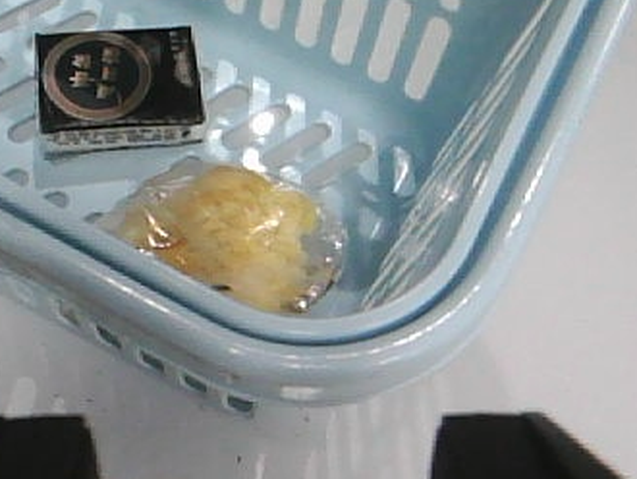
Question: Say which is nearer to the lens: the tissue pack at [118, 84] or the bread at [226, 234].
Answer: The bread

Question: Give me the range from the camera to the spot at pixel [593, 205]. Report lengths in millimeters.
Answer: 469 mm

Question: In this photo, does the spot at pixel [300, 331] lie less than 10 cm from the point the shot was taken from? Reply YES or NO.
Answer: NO

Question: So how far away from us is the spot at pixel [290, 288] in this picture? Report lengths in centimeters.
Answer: 37.6 cm

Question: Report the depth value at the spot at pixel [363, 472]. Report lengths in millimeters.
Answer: 398 mm

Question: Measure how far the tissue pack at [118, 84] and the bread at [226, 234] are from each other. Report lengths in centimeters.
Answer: 10.3 cm

